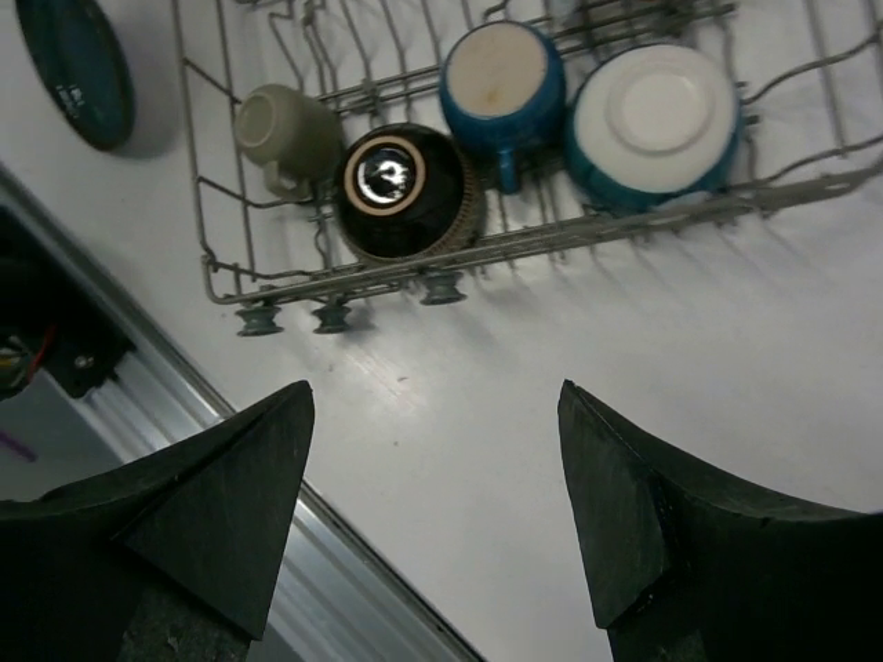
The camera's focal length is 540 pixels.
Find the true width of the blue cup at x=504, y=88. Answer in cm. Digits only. 8.1
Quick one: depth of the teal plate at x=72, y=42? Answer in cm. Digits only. 42.7
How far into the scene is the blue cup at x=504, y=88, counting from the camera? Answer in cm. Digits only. 33.5
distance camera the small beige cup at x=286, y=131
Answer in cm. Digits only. 38.0
